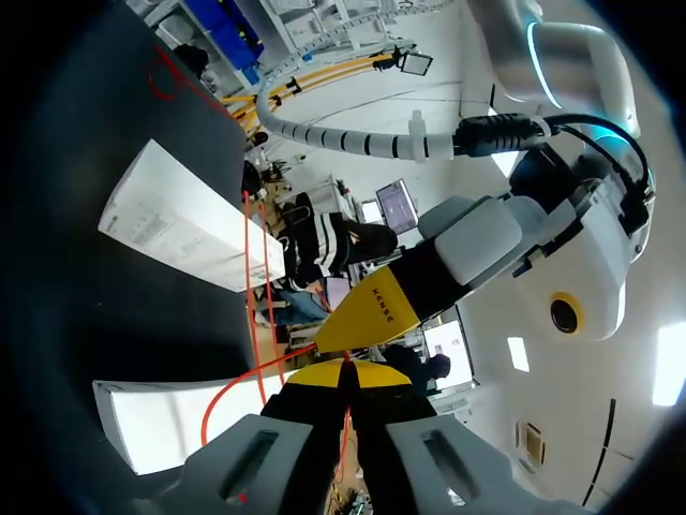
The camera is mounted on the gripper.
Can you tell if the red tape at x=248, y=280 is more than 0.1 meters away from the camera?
yes
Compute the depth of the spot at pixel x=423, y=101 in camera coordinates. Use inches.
Its depth is about 83.4 inches.
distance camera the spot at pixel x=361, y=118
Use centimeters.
225.8 centimeters from the camera.
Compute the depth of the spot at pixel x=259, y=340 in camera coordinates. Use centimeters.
Estimated at 148.8 centimeters.
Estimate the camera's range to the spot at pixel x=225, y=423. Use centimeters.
Depth: 13.9 centimeters.
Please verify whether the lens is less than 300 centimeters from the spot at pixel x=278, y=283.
yes
